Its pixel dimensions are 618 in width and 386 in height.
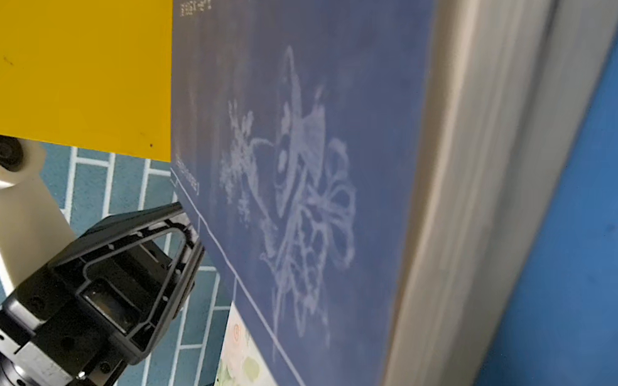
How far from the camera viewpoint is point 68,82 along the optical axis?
0.639ft

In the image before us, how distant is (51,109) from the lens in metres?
0.194

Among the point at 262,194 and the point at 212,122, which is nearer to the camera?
the point at 262,194

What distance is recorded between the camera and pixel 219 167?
13.0 centimetres

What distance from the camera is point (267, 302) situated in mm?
96

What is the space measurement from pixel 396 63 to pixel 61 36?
0.608ft

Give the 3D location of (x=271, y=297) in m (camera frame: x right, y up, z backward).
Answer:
(-0.008, -0.022, -0.095)

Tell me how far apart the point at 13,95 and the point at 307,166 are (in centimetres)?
17.2

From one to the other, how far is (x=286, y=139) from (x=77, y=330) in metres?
0.164

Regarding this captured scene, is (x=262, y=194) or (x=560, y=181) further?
(x=262, y=194)

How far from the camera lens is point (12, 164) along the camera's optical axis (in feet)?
0.664

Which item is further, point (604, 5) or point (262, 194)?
point (262, 194)

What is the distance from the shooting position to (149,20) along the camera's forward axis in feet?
0.662

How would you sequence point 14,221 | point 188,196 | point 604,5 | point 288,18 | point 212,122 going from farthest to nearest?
point 14,221, point 188,196, point 212,122, point 288,18, point 604,5

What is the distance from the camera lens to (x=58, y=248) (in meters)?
0.219

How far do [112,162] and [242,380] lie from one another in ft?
0.975

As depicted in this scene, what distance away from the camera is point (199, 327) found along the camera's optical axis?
25.18 inches

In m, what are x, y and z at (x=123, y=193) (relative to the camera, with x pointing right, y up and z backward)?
(-0.233, -0.003, -0.535)

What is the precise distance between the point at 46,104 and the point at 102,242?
63mm

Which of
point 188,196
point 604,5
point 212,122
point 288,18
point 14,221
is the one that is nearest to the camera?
point 604,5

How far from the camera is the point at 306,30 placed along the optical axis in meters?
0.076

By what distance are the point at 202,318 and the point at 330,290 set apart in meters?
0.611

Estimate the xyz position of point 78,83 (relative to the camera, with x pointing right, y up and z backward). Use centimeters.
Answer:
(-10.5, 4.5, -19.6)
